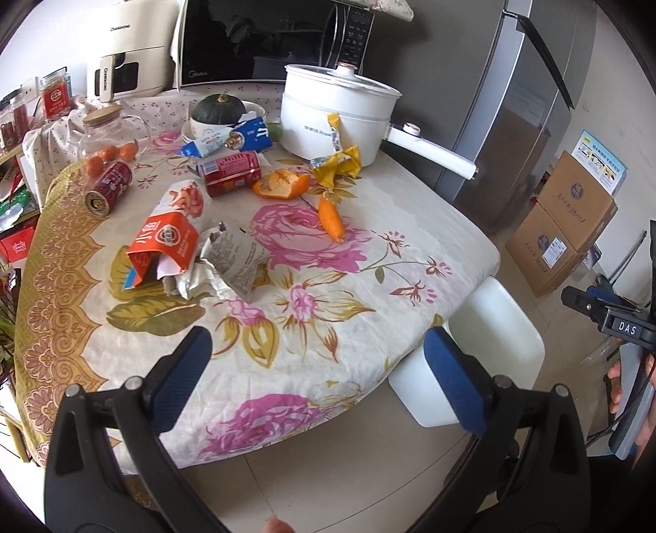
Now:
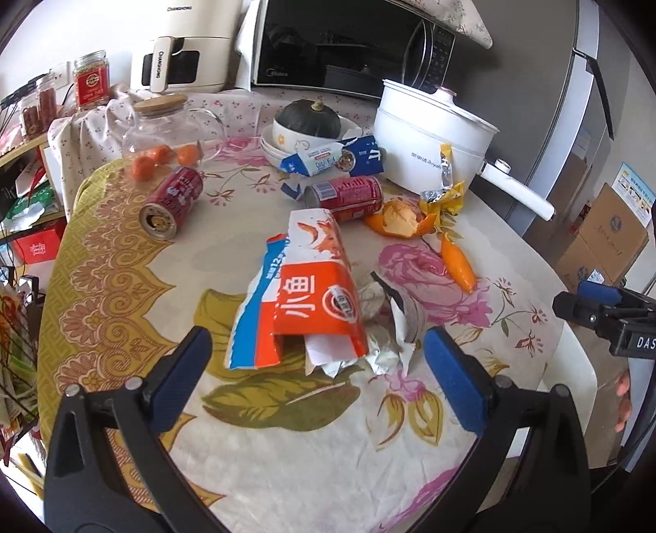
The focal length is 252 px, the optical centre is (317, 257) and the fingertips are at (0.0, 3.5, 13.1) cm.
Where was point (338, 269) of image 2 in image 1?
[177, 215]
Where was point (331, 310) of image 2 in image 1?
[158, 238]
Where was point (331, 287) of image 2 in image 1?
[165, 226]
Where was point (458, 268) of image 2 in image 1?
[326, 220]
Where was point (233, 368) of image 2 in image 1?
[124, 291]
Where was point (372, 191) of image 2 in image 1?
[249, 162]
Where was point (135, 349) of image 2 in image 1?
[75, 287]
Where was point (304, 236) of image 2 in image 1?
[169, 199]
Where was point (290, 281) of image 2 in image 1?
[147, 225]
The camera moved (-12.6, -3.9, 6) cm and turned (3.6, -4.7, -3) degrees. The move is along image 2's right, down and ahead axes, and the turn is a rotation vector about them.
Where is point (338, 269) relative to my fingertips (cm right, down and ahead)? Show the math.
Match in image 1: (177, 215)
Lens distortion: too large to triangulate
Estimated depth ≈ 16.0 cm
Right of the camera = (x - centre x) * depth / focal length = (338 - 317) * 16.0 / 252 = 1.3 cm
Down from the camera = (y - centre y) * depth / focal length = (269 - 257) * 16.0 / 252 = 0.8 cm
From the fingertips = (right, down, depth) - fingertips = (1.3, 0.8, 16.0) - (0.0, 3.5, 13.1) = (1.3, -2.7, 2.9) cm
Would closing now pinch that exact spot? no
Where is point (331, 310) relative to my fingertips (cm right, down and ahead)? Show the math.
Match in image 1: (158, 238)
Lens distortion: too large to triangulate
Estimated depth ≈ 13.3 cm
Right of the camera = (x - centre x) * depth / focal length = (331 - 317) * 13.3 / 252 = 0.7 cm
Down from the camera = (y - centre y) * depth / focal length = (310 - 257) * 13.3 / 252 = 2.8 cm
From the fingertips = (right, down, depth) - fingertips = (0.7, 2.8, 13.3) - (0.0, 3.5, 13.1) = (0.7, -0.7, 0.2) cm
Would closing now pinch that exact spot? yes
